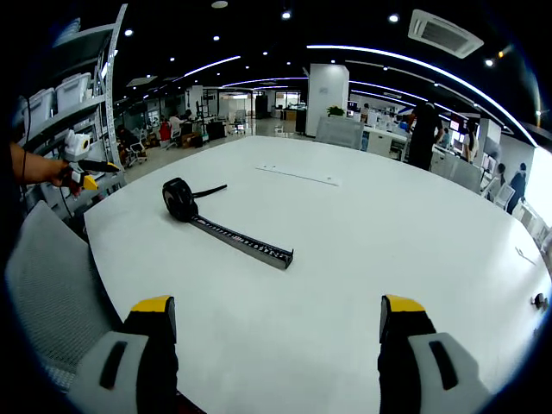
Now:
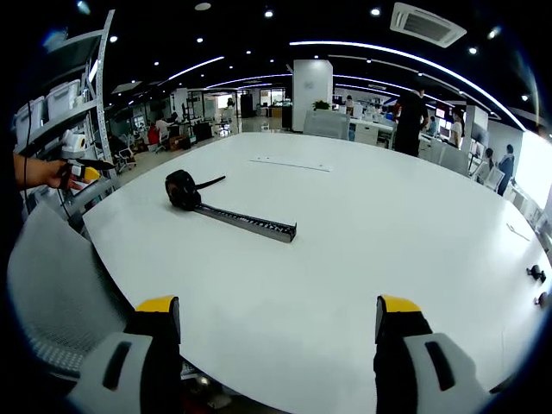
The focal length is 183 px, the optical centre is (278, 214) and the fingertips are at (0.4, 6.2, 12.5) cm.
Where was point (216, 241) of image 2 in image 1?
[207, 261]
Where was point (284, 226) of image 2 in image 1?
[280, 251]
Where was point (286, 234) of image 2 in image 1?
[281, 260]
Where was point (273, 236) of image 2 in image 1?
[268, 261]
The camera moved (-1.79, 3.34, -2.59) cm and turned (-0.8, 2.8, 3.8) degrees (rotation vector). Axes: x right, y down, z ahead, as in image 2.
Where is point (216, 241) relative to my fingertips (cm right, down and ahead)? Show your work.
In image 1: (207, 261)
Lens distortion: too large to triangulate
Depth ≈ 29.7 cm
Right of the camera ≈ -10.7 cm
Down from the camera ≈ 4.7 cm
Offset = (right, down, depth) - fingertips = (-10.7, 4.7, 29.7) - (0.4, 6.2, 12.5) = (-11.1, -1.5, 17.2) cm
Between the fingers? no
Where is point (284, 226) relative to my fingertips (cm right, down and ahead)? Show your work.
In image 1: (280, 251)
Lens distortion: small
Corrected for the turn = (280, 251) rotated by (0.8, -2.8, -3.8) degrees = (273, 248)
Parallax in y = 248 - 226 = 22 px
Pixels from centre = 248 - 214 = 34 px
Depth = (focal length · move down - pixels from centre · move ahead) / parallax = (183 · 3.34 - 34 · (-2.59)) / 22 = (611.22 - (-88.06)) / 22 = 699.28 / 22 = 31.8 cm
Right of the camera = (x - centre x) · depth / focal length = (284 - 278) · 31.8 / 183 = 1.0 cm
Down from the camera = (y - centre y) · depth / focal length = (226 - 214) · 31.8 / 183 = 2.1 cm
Offset = (right, down, depth) - fingertips = (1.0, 2.1, 31.8) - (0.4, 6.2, 12.5) = (0.6, -4.1, 19.3) cm
Between the fingers? no
